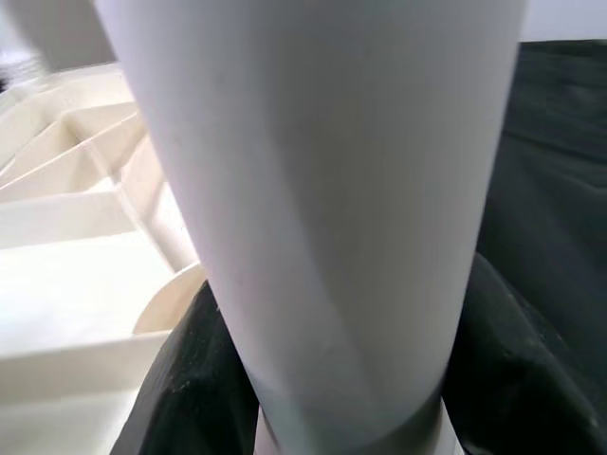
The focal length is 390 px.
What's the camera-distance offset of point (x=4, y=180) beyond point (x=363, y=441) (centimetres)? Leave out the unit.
20.2
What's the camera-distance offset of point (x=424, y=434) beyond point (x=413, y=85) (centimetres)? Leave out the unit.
2.1
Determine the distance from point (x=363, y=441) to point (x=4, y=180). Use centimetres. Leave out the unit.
30.2
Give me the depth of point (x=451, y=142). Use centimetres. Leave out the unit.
4.8
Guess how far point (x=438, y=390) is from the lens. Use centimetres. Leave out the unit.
6.2
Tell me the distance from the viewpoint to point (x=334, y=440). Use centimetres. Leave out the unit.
6.0
